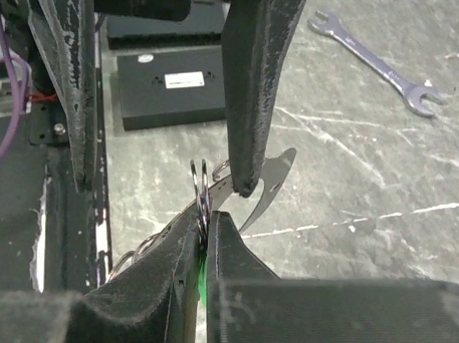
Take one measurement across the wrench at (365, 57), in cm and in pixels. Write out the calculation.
True size: about 19.7 cm
Edge pixels: (311, 18), (422, 99)
Size in pixels = sqrt((422 - 311)^2 + (99 - 18)^2) = 137 px
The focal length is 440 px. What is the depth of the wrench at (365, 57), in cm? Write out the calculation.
Depth = focal length * true size / size in pixels = 440 * 19.7 / 137 = 63.3 cm
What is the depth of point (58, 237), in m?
0.44
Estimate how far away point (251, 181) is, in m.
0.14
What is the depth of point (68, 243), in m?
0.44
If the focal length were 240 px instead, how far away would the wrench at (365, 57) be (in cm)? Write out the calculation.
Depth = focal length * true size / size in pixels = 240 * 19.7 / 137 = 34.5 cm
